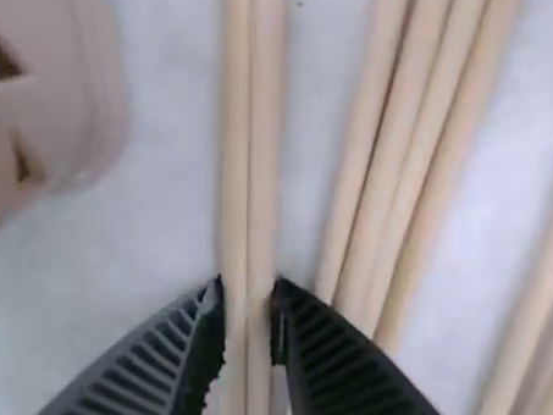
### The surface at x=111, y=183 and the surface at x=310, y=286: distance? Report lengths in cm. Round it.
5

### what depth is the surface at x=255, y=56 at
Report lengths in cm. Round it.
10

### Compute the depth of the surface at x=147, y=59 in camera coordinates. Report lengths in cm. Round it.
10

### How far is the surface at x=101, y=178 from where the picture was taken? Report lengths in cm. Round it.
11

### How far are the surface at x=101, y=178 and the surface at x=255, y=56 from each other? Report lengths in cm. Round it.
4

